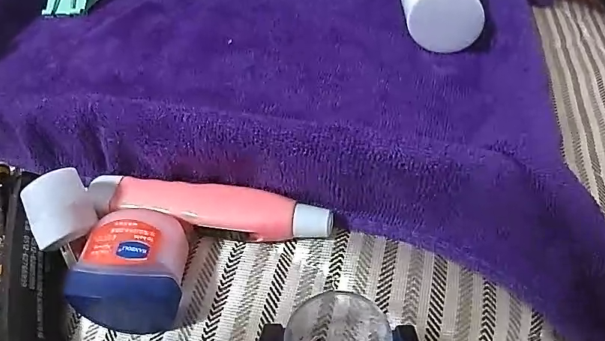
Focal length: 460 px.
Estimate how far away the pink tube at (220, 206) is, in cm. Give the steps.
True size ≈ 1.4 cm
Edge pixels: (216, 229), (225, 185)
Size in pixels = √((225 − 216)² + (229 − 185)²) = 45 px
Distance from the camera = focal length × true size / size in pixels = 460 × 1.4 / 45 = 14.3 cm
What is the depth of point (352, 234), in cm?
14.8
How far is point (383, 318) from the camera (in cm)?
12.9
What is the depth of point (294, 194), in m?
0.142
